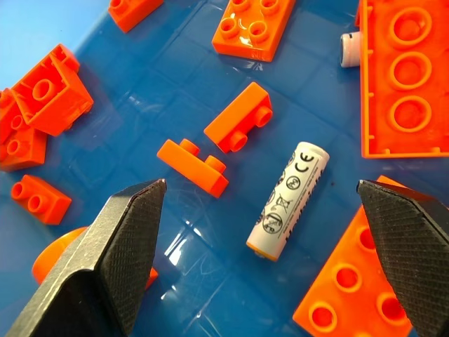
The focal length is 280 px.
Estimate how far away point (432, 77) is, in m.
0.104
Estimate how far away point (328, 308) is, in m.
0.097
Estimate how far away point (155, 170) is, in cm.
14.4
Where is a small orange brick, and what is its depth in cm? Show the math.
Pixel: (238, 126)
Endpoints: (217, 145), (268, 93)
Apparent size = sqrt((268 - 217)^2 + (145 - 93)^2) = 73 px
True size: about 3.3 cm
Distance = focal length * true size / apparent size = 280 * 3.3 / 73 = 12.7 cm
